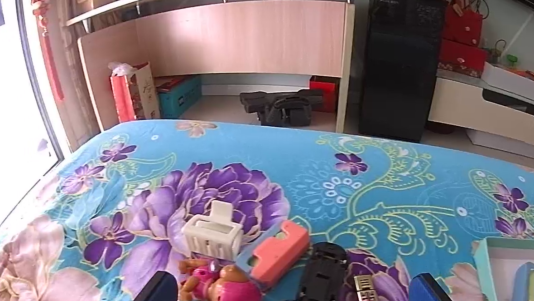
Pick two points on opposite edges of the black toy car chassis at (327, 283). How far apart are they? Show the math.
Real size ≈ 3.3 cm
Edge pixels: (302, 276), (342, 287)
Size in the image = √((342 - 302)² + (287 - 276)²) = 41 px
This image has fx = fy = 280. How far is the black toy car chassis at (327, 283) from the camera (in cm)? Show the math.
Depth = focal length × real size / size in the image = 280 × 3.3 / 41 = 22.5 cm
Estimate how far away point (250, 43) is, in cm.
127.4
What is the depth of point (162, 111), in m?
1.41
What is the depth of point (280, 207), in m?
0.31
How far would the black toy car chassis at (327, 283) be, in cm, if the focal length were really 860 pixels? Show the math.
Depth = focal length × real size / size in the image = 860 × 3.3 / 41 = 69.2 cm
